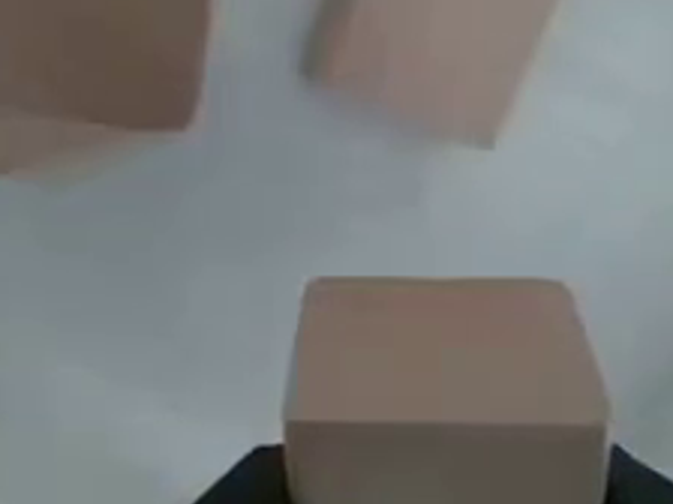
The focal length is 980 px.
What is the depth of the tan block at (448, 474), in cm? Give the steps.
Actual size ≈ 2.9 cm
Opposite edges: (286, 471), (604, 478)
Size in the image = √((604 - 286)² + (478 - 471)²) = 318 px
Distance from the camera = focal length · actual size / size in the image = 980 · 2.9 / 318 = 8.9 cm
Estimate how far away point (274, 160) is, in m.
0.164
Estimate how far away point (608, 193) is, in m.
0.181
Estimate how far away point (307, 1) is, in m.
0.155
